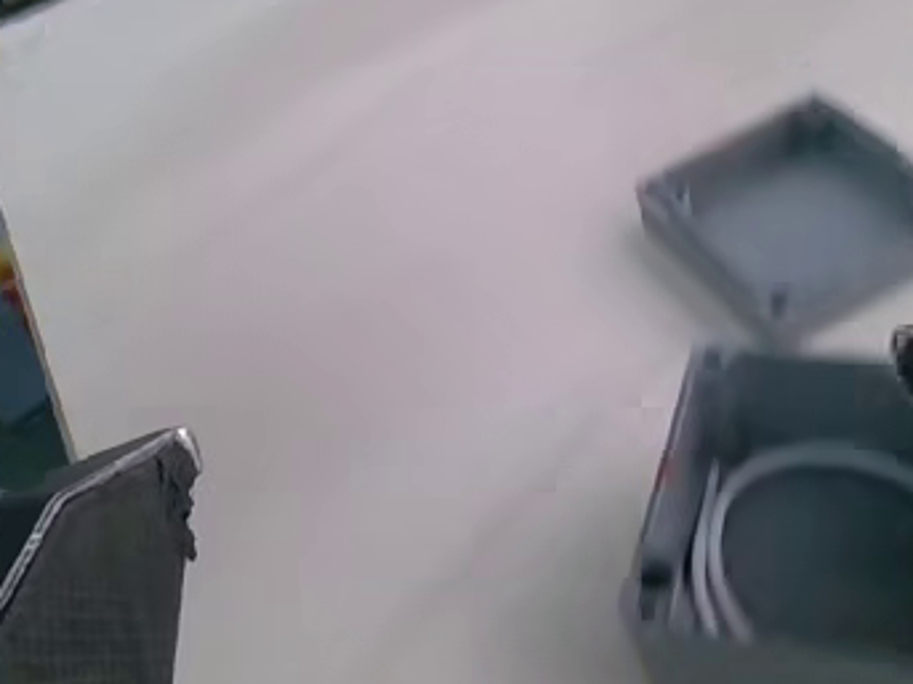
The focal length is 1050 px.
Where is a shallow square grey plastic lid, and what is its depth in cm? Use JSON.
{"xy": [805, 216], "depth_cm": 31.9}
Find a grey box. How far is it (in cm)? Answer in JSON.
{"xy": [853, 578], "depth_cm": 23.0}
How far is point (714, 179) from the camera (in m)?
0.34
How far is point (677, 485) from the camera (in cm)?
22.8
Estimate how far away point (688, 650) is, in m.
0.21
